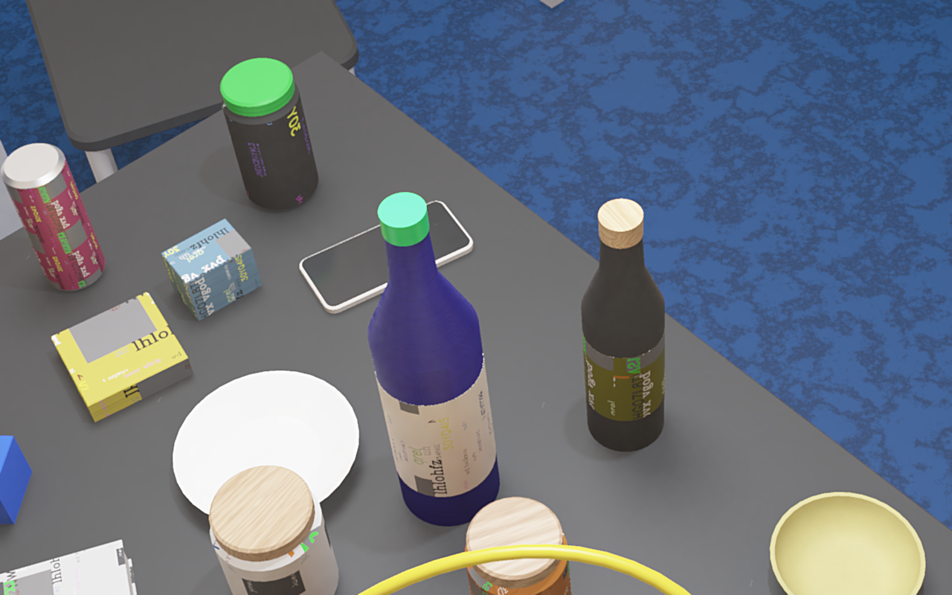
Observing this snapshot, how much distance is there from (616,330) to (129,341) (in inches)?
17.03

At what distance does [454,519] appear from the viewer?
3.759 feet

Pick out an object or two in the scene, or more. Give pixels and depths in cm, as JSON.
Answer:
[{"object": "phone", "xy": [366, 262], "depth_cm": 132.8}, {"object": "bottle", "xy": [623, 336], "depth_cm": 107.9}]

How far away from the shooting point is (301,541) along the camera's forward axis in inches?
41.20

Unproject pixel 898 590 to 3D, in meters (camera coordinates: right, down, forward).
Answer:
(0.295, 0.204, 1.073)

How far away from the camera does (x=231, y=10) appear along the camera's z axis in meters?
2.338

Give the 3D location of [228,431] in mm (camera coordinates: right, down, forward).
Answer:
(-197, 107, 1222)

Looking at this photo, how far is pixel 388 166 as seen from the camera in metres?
1.416

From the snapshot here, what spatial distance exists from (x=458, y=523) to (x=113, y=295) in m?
0.396

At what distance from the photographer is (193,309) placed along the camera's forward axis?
51.28 inches

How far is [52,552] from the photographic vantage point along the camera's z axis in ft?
3.834

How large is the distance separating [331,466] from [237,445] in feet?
0.276

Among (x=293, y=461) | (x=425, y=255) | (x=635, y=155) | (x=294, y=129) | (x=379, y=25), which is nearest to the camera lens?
(x=425, y=255)

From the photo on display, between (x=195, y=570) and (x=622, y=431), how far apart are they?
1.107 feet

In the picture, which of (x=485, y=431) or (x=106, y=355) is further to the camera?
(x=106, y=355)

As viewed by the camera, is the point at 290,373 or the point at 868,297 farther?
the point at 868,297

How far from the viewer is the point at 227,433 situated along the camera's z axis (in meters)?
1.221

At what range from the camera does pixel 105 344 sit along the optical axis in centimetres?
127.2
